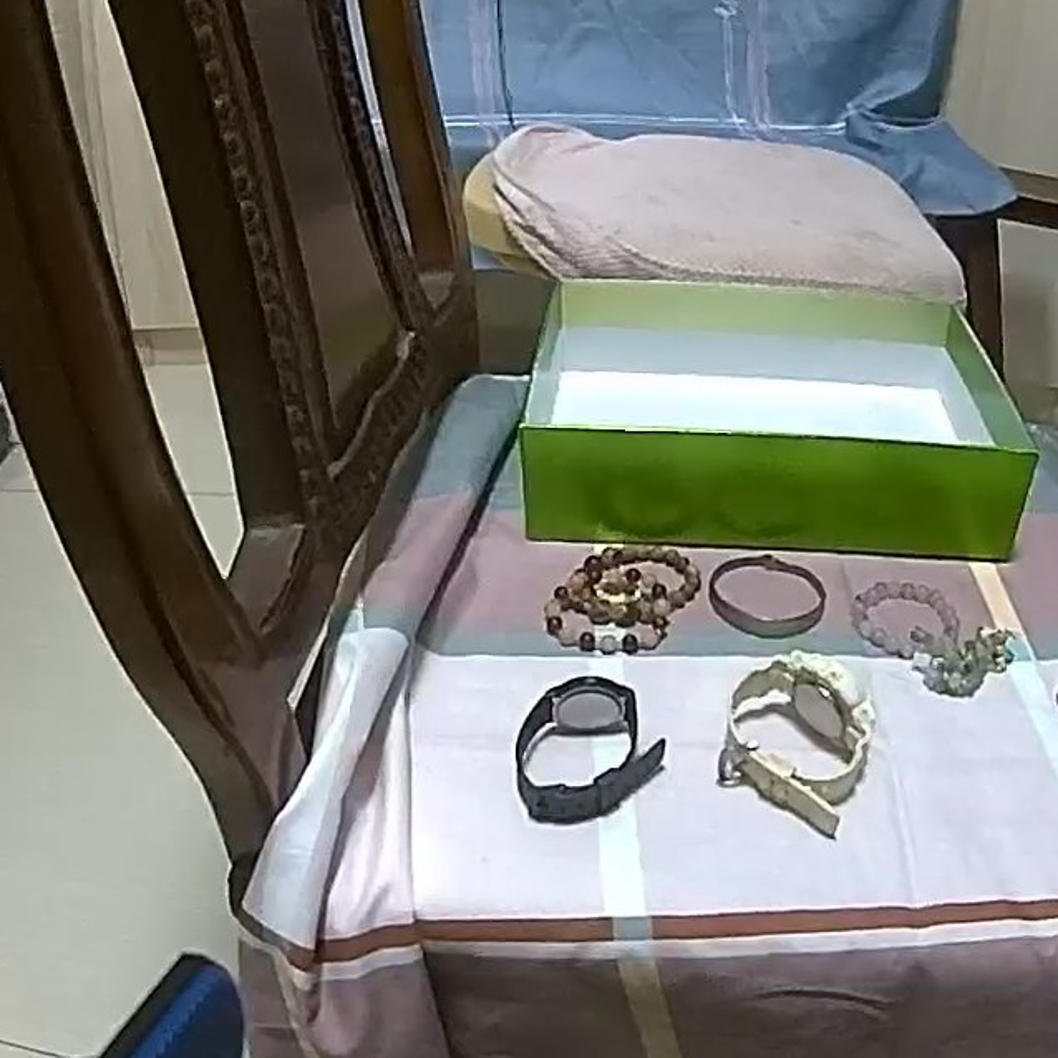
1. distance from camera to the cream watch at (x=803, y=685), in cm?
45.5cm, roughly.
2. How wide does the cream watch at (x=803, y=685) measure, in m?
0.068m wide.
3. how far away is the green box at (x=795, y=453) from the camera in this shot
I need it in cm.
Maybe 50.5cm.
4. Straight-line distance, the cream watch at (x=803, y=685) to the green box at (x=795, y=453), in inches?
Estimated: 5.0in.
